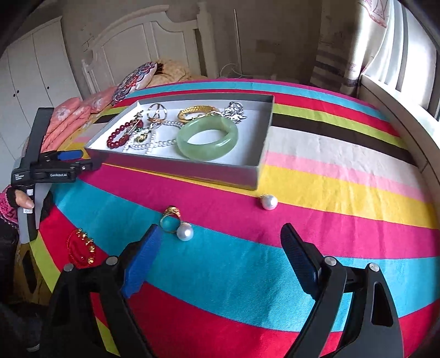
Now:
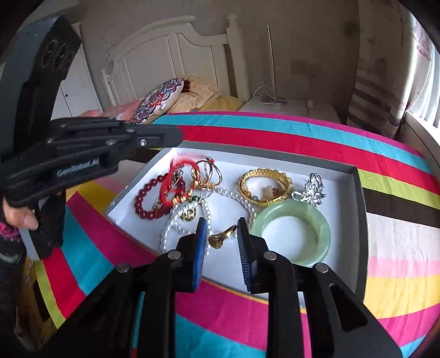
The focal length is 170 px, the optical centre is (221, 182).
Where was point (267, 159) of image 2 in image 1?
[204, 100]
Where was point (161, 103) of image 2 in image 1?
[136, 84]
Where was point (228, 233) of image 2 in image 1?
[165, 142]
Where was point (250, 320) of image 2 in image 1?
[171, 192]
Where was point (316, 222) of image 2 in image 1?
[226, 125]
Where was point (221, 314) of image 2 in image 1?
[151, 191]
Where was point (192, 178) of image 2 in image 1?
[147, 118]
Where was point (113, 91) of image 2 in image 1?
[92, 79]
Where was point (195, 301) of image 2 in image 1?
[136, 185]
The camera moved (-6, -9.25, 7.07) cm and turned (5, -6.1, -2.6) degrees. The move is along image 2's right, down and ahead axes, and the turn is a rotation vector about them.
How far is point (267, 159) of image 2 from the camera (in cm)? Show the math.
Same point in image 1: (204, 100)
Lens distortion: too large to triangulate
Depth: about 22.5 cm
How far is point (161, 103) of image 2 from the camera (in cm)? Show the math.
Same point in image 1: (136, 84)
Lens distortion: too large to triangulate
Depth: about 75.1 cm
